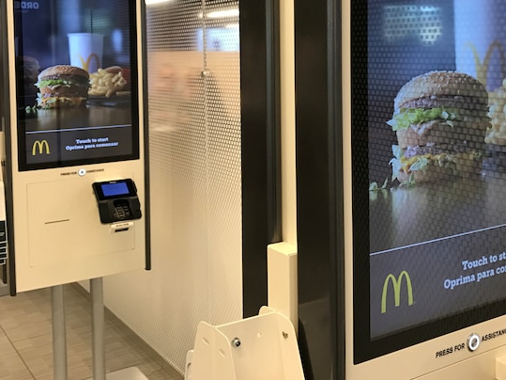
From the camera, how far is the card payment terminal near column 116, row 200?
approximately 3.503 m
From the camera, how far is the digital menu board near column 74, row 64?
approximately 3.487 m
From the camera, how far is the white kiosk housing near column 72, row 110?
approximately 3.465 m
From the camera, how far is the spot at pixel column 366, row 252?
approximately 2.062 m
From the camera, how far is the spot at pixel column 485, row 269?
approximately 2.205 m
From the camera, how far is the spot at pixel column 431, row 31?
approximately 2.116 m
